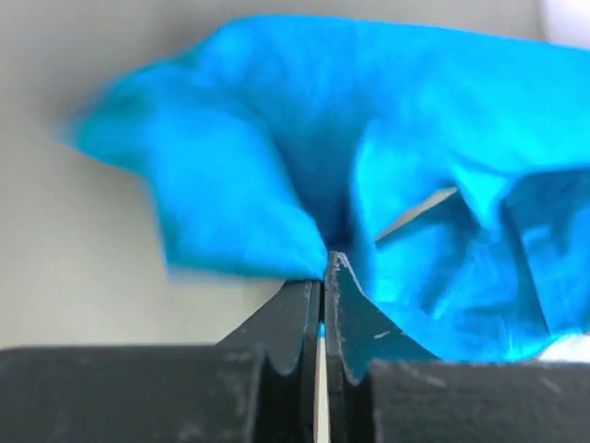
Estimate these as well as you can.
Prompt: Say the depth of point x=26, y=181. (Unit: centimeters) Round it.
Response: 29 cm

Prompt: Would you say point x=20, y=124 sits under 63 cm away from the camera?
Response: Yep

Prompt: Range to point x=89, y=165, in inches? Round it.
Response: 12 in

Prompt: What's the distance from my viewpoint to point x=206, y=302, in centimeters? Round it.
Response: 37 cm

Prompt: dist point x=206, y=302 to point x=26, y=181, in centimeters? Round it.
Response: 15 cm

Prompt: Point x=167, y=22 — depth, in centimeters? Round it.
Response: 34 cm

